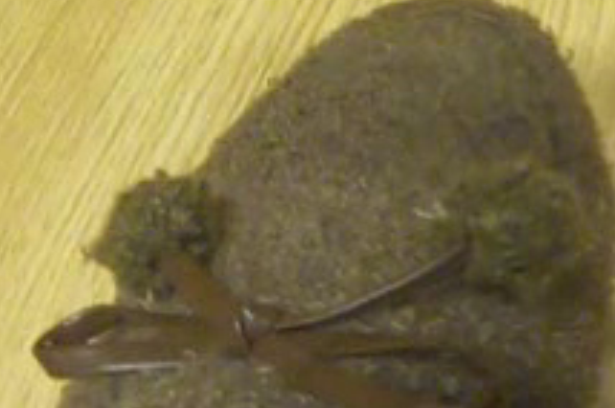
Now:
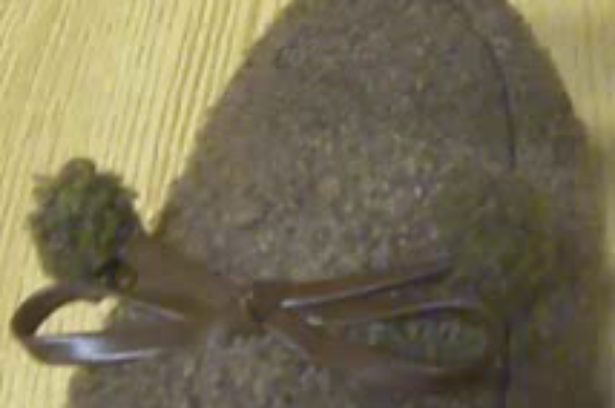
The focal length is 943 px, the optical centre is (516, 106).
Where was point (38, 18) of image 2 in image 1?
[595, 66]
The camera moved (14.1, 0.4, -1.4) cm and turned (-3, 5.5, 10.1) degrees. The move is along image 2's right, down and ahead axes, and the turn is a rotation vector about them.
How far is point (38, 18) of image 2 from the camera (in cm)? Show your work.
Same point in image 1: (595, 66)
Lens distortion: too large to triangulate
Estimated depth: about 26.6 cm
